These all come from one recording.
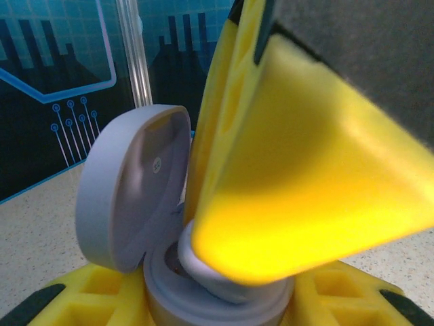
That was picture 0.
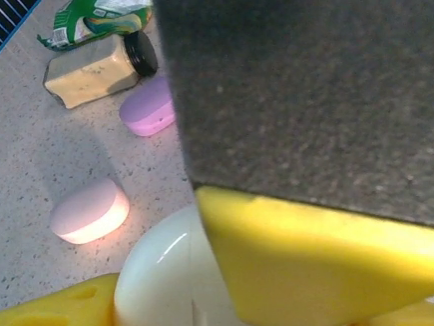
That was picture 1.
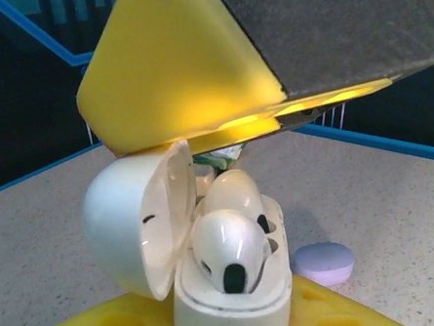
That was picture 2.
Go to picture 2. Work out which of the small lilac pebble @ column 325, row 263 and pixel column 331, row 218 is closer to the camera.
Between pixel column 331, row 218 and the small lilac pebble @ column 325, row 263, the nearer to the camera turns out to be the small lilac pebble @ column 325, row 263.
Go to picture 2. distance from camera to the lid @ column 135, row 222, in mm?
The depth of the lid @ column 135, row 222 is 58 mm.
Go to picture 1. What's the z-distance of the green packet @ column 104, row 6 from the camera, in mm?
From the lens, the green packet @ column 104, row 6 is about 447 mm away.
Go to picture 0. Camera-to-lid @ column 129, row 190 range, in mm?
Measured from the camera, the lid @ column 129, row 190 is 68 mm away.
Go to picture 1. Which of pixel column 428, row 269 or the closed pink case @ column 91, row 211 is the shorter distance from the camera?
Of the two, pixel column 428, row 269 and the closed pink case @ column 91, row 211, the one nearest the camera is pixel column 428, row 269.
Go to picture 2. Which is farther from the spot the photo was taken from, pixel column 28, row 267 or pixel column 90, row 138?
Of pixel column 28, row 267 and pixel column 90, row 138, the one farther from the camera is pixel column 90, row 138.
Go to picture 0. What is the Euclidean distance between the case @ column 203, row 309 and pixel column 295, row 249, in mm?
The actual distance between the case @ column 203, row 309 and pixel column 295, row 249 is close to 26 mm.
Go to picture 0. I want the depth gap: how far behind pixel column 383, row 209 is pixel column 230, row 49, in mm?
The difference in camera distance, pixel column 230, row 49 minus pixel column 383, row 209, is 41 mm.
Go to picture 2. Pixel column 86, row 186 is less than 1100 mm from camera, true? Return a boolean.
true
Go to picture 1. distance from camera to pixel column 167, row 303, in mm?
Pixel column 167, row 303 has a depth from the camera of 70 mm.
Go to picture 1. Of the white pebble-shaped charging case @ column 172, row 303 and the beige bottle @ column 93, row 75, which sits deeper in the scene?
Between the white pebble-shaped charging case @ column 172, row 303 and the beige bottle @ column 93, row 75, the one lying at greater depth is the beige bottle.
